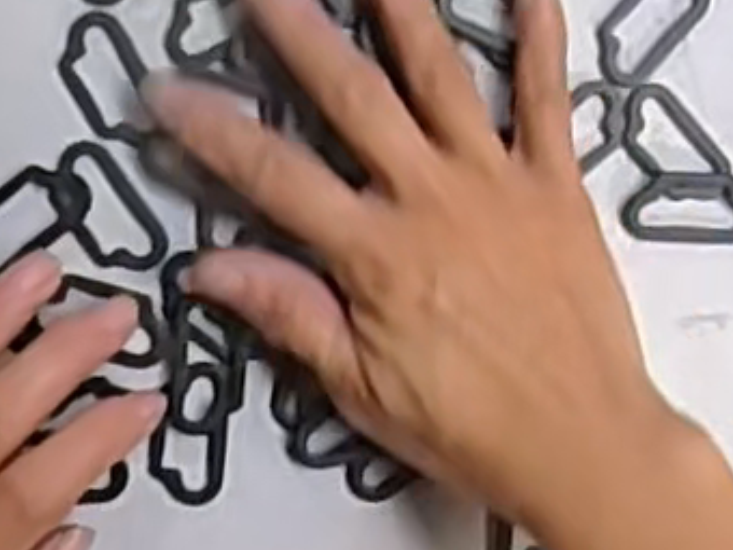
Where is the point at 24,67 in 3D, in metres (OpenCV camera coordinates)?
(-0.092, -0.056, 0.385)

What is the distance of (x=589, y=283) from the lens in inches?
15.01

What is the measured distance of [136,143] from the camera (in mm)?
390

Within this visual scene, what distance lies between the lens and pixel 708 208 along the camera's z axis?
1.361ft

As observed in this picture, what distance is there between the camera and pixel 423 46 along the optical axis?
37.9 centimetres

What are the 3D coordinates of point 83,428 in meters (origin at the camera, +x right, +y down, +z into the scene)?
(-0.070, 0.038, 0.363)

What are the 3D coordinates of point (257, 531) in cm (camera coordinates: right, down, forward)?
(-3.0, 7.1, 40.7)

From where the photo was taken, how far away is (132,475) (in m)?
0.400

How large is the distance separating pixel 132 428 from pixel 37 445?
0.024 meters

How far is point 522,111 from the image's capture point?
391mm

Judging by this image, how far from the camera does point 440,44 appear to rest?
382 mm

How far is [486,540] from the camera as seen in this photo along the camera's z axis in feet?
1.373

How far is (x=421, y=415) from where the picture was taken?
366mm

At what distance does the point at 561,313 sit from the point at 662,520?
0.058m
